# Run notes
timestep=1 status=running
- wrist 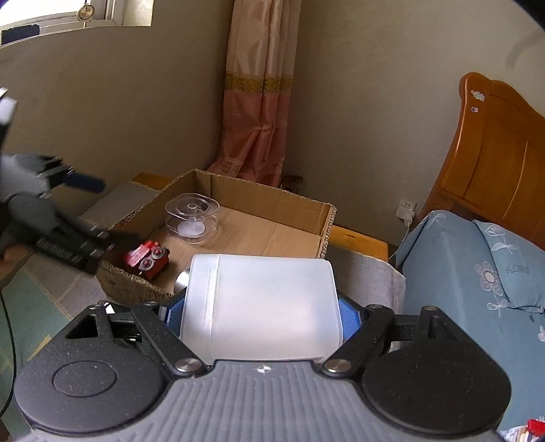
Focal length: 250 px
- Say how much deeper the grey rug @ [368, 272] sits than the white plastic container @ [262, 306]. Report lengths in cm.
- 26.8 cm
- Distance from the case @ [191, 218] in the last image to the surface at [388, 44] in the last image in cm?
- 103.3 cm
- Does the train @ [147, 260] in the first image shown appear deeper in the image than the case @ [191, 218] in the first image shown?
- nope
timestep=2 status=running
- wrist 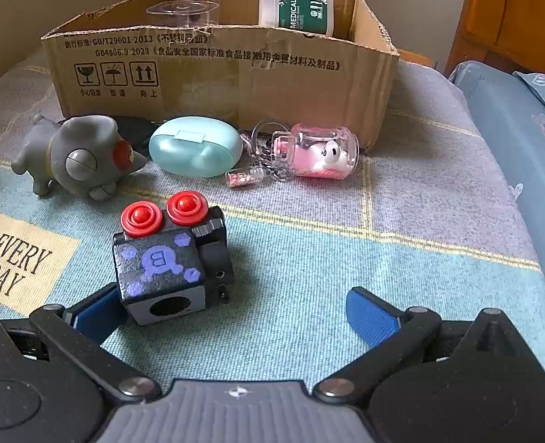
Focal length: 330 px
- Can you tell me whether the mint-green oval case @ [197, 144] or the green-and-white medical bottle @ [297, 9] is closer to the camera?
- the mint-green oval case
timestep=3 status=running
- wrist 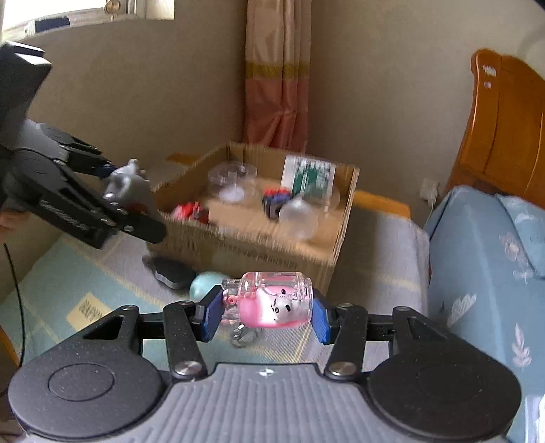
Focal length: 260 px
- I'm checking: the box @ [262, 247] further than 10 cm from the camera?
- yep
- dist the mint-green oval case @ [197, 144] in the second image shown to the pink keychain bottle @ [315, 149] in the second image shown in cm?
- 7.0 cm
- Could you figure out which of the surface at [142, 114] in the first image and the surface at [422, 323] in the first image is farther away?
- the surface at [142, 114] in the first image
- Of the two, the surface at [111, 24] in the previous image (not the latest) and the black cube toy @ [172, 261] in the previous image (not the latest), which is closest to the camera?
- the black cube toy @ [172, 261] in the previous image (not the latest)
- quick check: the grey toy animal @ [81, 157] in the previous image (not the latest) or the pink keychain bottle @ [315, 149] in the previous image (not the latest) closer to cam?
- the grey toy animal
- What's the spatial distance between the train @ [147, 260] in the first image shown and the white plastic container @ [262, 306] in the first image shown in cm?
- 23.0 cm
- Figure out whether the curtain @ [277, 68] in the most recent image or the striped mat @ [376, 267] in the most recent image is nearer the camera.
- the striped mat
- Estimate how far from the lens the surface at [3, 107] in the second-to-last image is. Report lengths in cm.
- 24.6 cm
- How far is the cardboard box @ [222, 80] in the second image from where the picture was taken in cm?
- 20.0 cm
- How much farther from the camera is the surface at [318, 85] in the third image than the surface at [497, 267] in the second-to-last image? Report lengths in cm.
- 88.4 cm
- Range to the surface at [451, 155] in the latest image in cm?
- 98.0 cm
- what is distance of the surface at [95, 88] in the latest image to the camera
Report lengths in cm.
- 38.2 cm
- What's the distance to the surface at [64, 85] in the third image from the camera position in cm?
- 31.3 cm
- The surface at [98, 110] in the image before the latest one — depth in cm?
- 22.5 cm
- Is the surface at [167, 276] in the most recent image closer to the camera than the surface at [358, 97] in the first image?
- yep
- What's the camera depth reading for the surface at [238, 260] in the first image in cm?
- 12.8 cm
